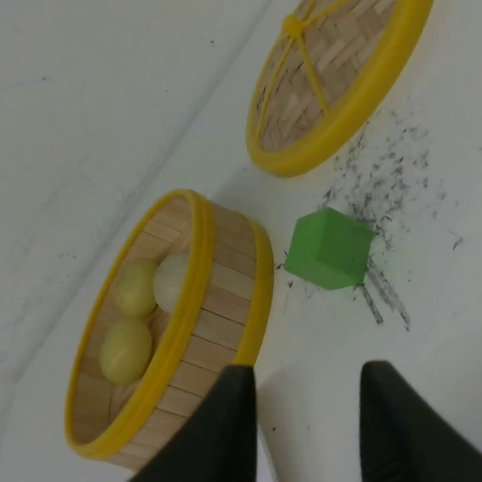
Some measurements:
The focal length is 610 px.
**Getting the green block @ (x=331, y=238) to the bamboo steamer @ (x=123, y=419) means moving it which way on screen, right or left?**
left

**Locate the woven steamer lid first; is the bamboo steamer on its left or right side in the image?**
left

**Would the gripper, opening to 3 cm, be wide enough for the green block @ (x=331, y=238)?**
Nope

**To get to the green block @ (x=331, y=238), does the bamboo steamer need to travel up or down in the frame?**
up

